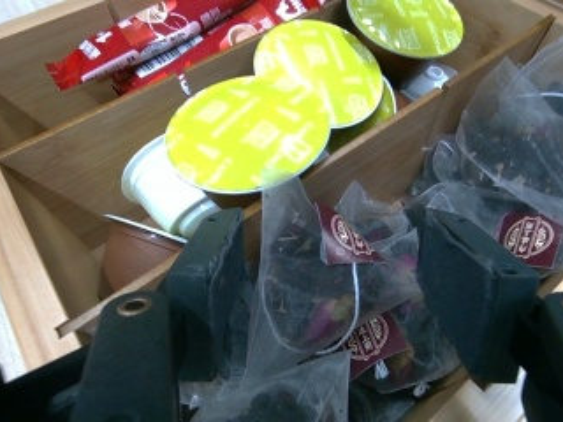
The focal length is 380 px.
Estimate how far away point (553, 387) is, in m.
0.05
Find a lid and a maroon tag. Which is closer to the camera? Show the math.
Lid: pixel (310, 53), depth ~ 15.4 cm
Maroon tag: pixel (530, 234), depth ~ 12.2 cm
Compare the depths: 12.2 < 15.4
Answer: maroon tag
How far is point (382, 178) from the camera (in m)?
0.15
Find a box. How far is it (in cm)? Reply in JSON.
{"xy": [41, 143], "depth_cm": 12.9}
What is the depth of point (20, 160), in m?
0.13
